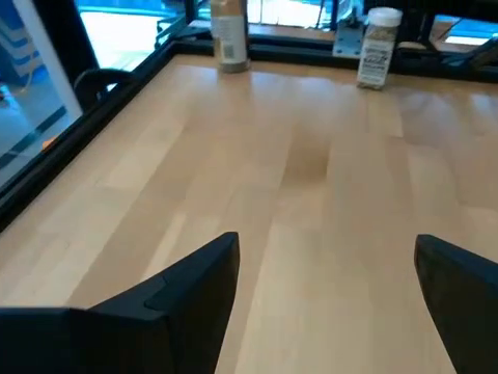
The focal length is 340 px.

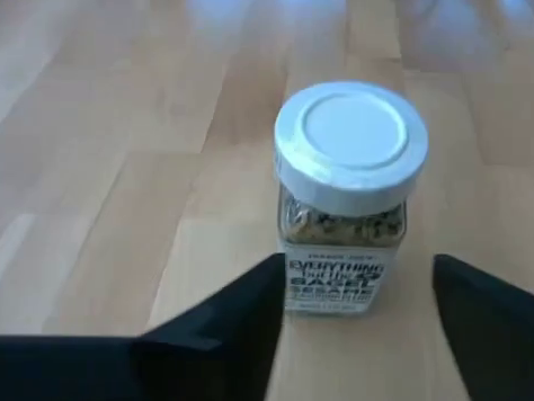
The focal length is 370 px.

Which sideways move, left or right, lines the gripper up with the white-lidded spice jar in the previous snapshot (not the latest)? right
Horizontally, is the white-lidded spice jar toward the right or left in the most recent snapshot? right
